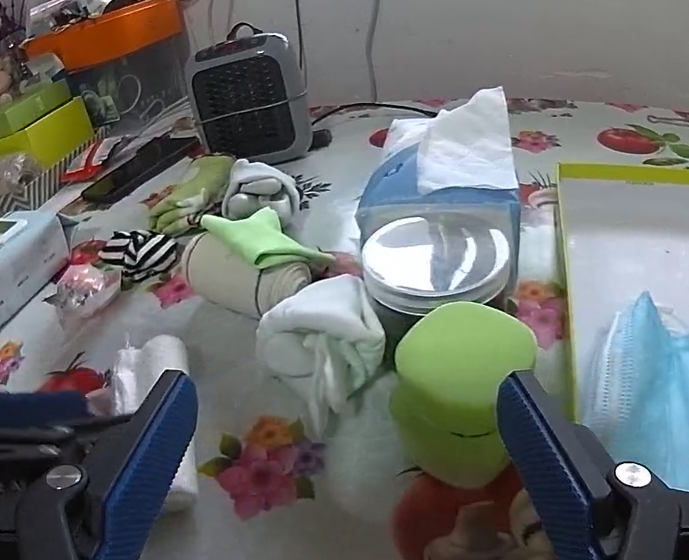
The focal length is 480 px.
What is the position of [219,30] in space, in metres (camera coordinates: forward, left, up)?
(0.740, 0.220, 0.435)

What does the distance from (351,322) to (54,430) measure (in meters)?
0.128

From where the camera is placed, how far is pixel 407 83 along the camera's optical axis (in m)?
0.684

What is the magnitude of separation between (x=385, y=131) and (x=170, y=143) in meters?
0.292

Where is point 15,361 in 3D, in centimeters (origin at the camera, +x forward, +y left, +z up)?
(29.5, 24.5, -6.5)

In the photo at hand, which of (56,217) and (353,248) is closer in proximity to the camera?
(353,248)

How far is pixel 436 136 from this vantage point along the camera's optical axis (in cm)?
30.3

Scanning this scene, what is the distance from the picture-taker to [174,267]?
1.169ft

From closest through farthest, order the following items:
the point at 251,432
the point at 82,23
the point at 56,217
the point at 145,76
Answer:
the point at 251,432 → the point at 56,217 → the point at 82,23 → the point at 145,76

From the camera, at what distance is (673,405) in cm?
16.3

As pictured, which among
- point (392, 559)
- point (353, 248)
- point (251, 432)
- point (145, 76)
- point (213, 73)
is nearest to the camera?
point (392, 559)

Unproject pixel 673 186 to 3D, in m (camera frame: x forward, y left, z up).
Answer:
(0.294, -0.247, 0.067)

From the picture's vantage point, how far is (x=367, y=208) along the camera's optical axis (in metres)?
0.255

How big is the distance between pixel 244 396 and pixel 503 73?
23.02 inches

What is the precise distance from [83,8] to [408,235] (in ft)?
2.358

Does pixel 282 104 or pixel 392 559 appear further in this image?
pixel 282 104

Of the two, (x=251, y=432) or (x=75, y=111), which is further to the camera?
(x=75, y=111)

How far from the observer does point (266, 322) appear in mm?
223

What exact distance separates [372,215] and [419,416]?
122mm

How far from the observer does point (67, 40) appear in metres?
0.621

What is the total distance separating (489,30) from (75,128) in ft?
2.094

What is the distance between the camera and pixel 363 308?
0.220 metres

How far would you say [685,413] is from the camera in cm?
16.1
